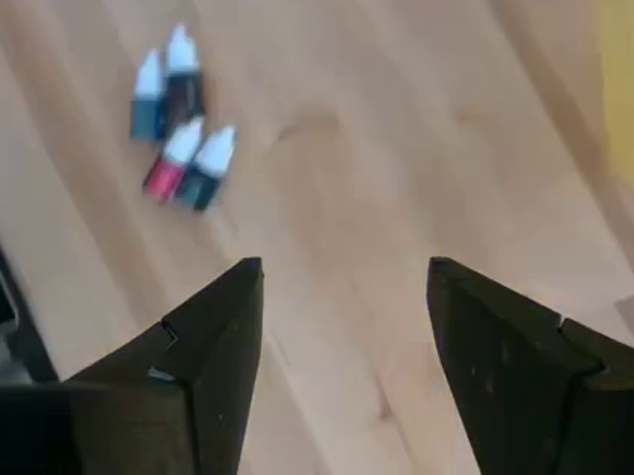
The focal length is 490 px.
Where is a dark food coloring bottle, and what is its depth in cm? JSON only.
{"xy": [184, 77], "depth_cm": 25.6}
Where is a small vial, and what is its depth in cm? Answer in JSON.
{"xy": [148, 115], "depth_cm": 26.1}
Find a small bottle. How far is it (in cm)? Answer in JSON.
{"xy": [209, 168], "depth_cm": 25.5}
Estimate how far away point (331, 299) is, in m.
0.258
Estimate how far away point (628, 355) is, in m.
0.067
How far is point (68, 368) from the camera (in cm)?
30.3
